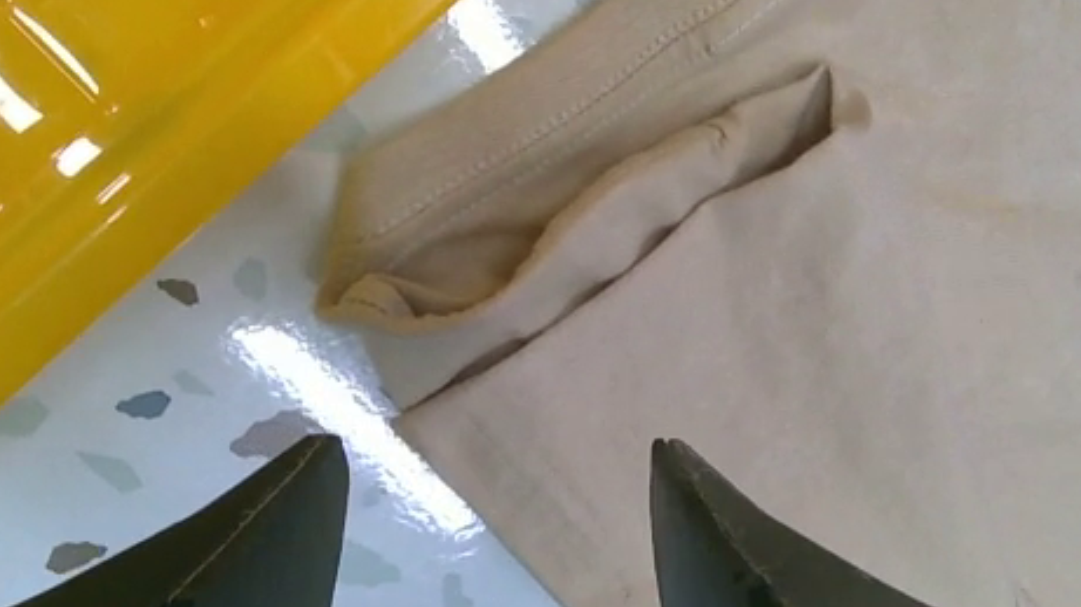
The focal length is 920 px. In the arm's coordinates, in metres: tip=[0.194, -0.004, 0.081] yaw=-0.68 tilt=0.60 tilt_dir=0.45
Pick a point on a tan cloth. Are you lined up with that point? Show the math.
Tan cloth: pixel (887, 205)
Going straight down, the gripper lands at: (426, 332)
Error right in the picture ≈ 0.127 m
Error up in the picture ≈ 0.021 m
Picture right, in the arm's axes = (cos(yaw), sin(yaw)) = (cos(-0.68), sin(-0.68)) = (0.778, -0.629)
Picture up, in the arm's axes = (-sin(yaw), cos(yaw)) = (0.629, 0.778)
Move = error right × picture right + error up × picture up = 0.127 × (0.778, -0.629) + 0.021 × (0.629, 0.778) = (0.112, -0.064) m
New position = tip + move = (0.194, -0.004) + (0.112, -0.064) = (0.306, -0.068) m
Length of the move = √(0.112² + (-0.064)²) = 0.129 m
Lined up (within 0.02 m)? 0.129 ≥ 0.02, so no
